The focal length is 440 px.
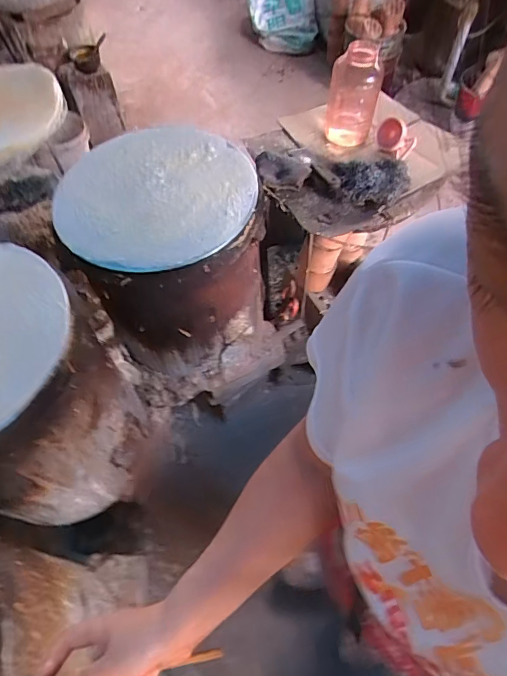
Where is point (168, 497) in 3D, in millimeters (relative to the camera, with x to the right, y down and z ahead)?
(-265, 497, 1389)

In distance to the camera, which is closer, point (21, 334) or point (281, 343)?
point (21, 334)

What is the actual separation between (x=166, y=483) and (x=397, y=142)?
1.146 metres

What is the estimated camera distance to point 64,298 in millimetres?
666

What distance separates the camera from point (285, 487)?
413 mm

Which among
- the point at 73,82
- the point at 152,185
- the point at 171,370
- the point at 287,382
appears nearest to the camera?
the point at 152,185

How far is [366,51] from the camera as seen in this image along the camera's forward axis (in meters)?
0.930

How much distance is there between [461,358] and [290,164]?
862 millimetres

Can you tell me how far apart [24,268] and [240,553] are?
0.559 meters

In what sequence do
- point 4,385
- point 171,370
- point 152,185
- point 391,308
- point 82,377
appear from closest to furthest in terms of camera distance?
point 391,308, point 4,385, point 82,377, point 152,185, point 171,370

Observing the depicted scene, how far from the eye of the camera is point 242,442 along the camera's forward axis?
151.2 cm

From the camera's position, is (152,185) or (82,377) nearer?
(82,377)

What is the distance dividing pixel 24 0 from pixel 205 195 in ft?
6.729

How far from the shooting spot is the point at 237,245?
30.93 inches

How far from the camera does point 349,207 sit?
93.8cm

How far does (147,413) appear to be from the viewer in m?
1.095

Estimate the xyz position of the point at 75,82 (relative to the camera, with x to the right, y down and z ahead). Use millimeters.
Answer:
(-798, -1146, 1994)

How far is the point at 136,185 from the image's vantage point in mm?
849

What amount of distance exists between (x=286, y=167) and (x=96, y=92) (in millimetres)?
1535

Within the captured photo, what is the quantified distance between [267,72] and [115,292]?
7.224 ft

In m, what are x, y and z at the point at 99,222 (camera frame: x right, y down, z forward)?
(-0.274, -0.206, 0.791)

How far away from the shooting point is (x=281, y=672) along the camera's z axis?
3.848 ft

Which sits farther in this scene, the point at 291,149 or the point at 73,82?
the point at 73,82
